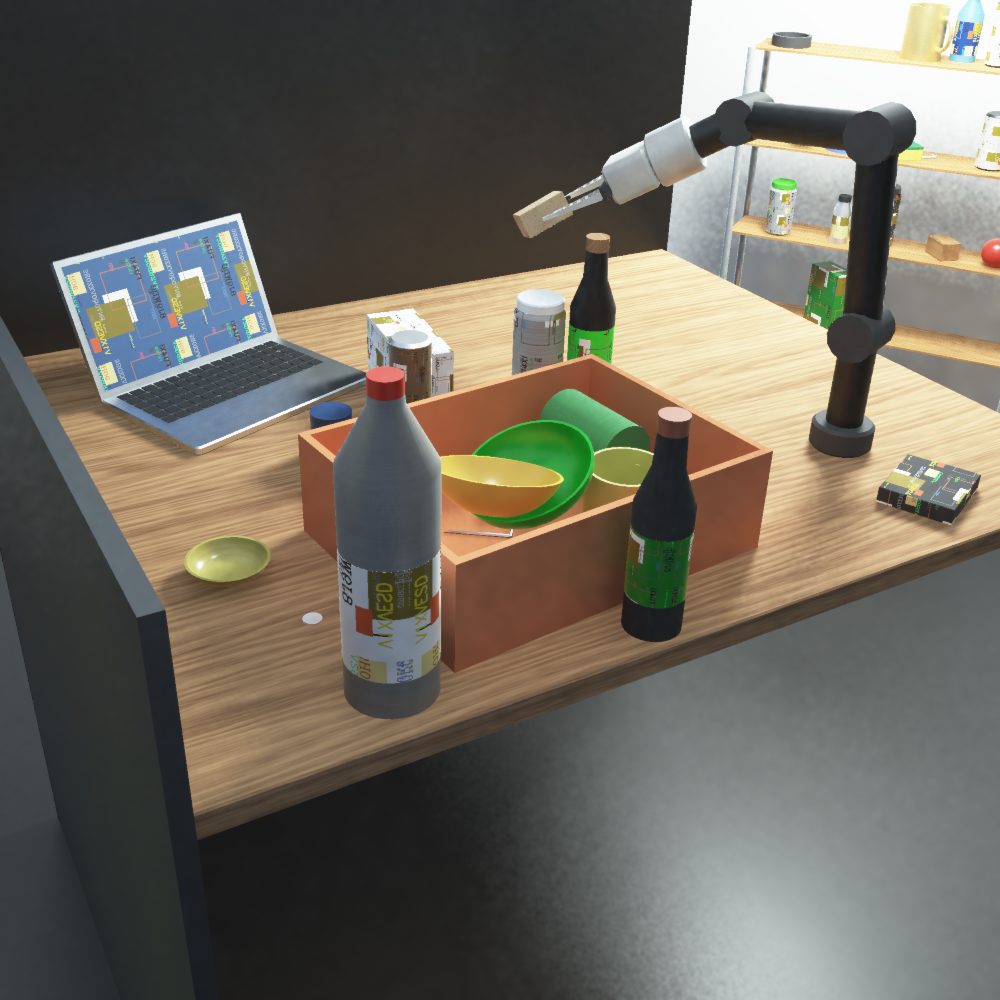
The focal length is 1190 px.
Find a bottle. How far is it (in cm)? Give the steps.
Location: (593, 305)
Endpoints: (574, 296), (613, 299)
Apparent span = sqrt((613 - 574)^2 + (299 - 296)^2) = 39 px
True span: about 5.0 cm
Depth = focal length * true span / apparent span = 1190 * 5.0 / 39 = 152.6 cm
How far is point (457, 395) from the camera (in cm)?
135.0
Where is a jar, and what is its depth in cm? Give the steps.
Location: (538, 330)
Endpoints: (513, 331), (564, 333)
Apparent span = sqrt((564 - 513)^2 + (333 - 331)^2) = 51 px
True span: about 6.6 cm
Depth = focal length * true span / apparent span = 1190 * 6.6 / 51 = 154.0 cm
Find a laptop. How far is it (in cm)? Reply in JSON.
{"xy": [191, 337], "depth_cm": 165.2}
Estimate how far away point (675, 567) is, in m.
1.12
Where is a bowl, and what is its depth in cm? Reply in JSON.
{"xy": [493, 494], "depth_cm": 112.7}
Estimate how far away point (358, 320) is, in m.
1.85
